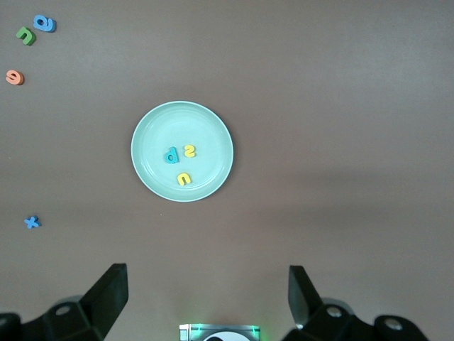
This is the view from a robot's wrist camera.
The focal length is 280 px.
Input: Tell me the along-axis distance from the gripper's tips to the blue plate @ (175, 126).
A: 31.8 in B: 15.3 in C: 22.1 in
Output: B
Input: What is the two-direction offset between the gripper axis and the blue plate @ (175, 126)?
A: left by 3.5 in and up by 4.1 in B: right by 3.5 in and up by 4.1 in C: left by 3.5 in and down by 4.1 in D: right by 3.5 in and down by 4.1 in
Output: A
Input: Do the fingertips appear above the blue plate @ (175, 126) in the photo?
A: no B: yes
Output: A
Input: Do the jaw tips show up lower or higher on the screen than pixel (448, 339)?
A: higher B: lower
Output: A
